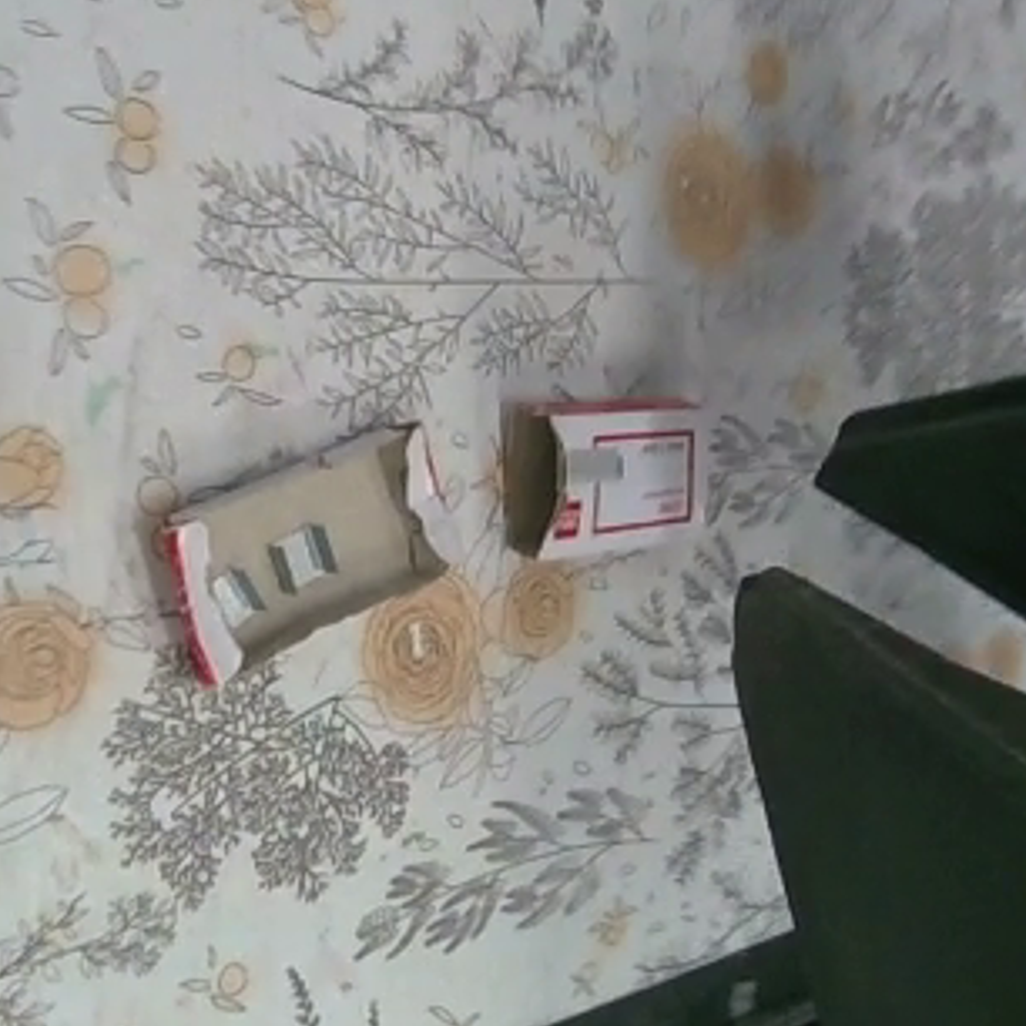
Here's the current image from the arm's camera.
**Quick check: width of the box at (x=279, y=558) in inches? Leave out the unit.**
1.5

